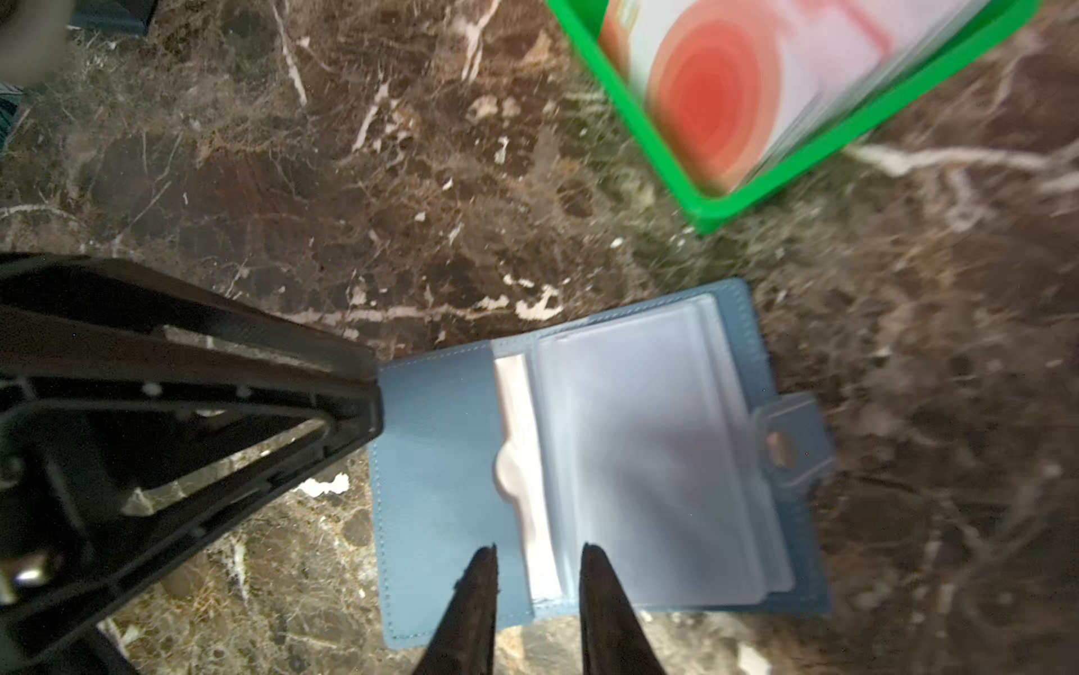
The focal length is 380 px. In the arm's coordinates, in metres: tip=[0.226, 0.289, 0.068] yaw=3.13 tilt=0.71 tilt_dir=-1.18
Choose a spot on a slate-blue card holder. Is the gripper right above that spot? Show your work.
Slate-blue card holder: pixel (613, 445)
Going straight down, the gripper lands at: (581, 514)
Error right in the image: about 0.013 m
Error up in the image: about 0.024 m
Image right, in the arm's axes = (cos(yaw), sin(yaw)) = (cos(3.13), sin(3.13)) = (-1.000, 0.012)
Image up, in the arm's axes = (-sin(yaw), cos(yaw)) = (-0.012, -1.000)
Move = error right * image right + error up * image up = 0.013 * (-1.000, 0.012) + 0.024 * (-0.012, -1.000) = (-0.013, -0.024) m
Goal = tip + move = (0.226, 0.289) + (-0.013, -0.024) = (0.213, 0.265) m
Distance to move = sqrt((-0.013)^2 + (-0.024)^2) = 0.027 m
Lined up (within 0.02 m)? 0.027 >= 0.02, so no
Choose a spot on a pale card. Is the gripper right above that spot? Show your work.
Pale card: pixel (652, 450)
Going straight down, the gripper lands at: (581, 514)
Error right in the image: about 0.028 m
Error up in the image: about 0.023 m
Image right, in the arm's axes = (cos(yaw), sin(yaw)) = (cos(3.13), sin(3.13)) = (-1.000, 0.012)
Image up, in the arm's axes = (-sin(yaw), cos(yaw)) = (-0.012, -1.000)
Move = error right * image right + error up * image up = 0.028 * (-1.000, 0.012) + 0.023 * (-0.012, -1.000) = (-0.028, -0.023) m
Goal = tip + move = (0.226, 0.289) + (-0.028, -0.023) = (0.198, 0.266) m
Distance to move = sqrt((-0.028)^2 + (-0.023)^2) = 0.036 m
Lined up (within 0.02 m)? 0.036 >= 0.02, so no
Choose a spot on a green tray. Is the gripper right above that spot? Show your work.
Green tray: pixel (746, 198)
Going straight down, the gripper lands at: (581, 514)
Error right in the image: about 0.058 m
Error up in the image: about 0.092 m
Image right, in the arm's axes = (cos(yaw), sin(yaw)) = (cos(3.13), sin(3.13)) = (-1.000, 0.012)
Image up, in the arm's axes = (-sin(yaw), cos(yaw)) = (-0.012, -1.000)
Move = error right * image right + error up * image up = 0.058 * (-1.000, 0.012) + 0.092 * (-0.012, -1.000) = (-0.059, -0.091) m
Goal = tip + move = (0.226, 0.289) + (-0.059, -0.091) = (0.167, 0.198) m
Distance to move = sqrt((-0.059)^2 + (-0.091)^2) = 0.108 m
Lined up (within 0.02 m)? 0.108 >= 0.02, so no
